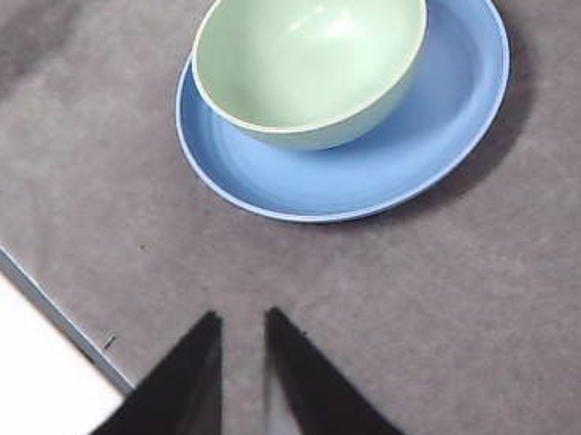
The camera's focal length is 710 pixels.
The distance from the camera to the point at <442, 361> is 35.5 cm.
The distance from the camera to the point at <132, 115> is 48.2 cm.
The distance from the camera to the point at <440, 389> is 34.9 cm.
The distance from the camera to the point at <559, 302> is 35.3 cm.
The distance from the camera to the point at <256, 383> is 37.4 cm.
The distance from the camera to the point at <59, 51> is 53.1 cm.
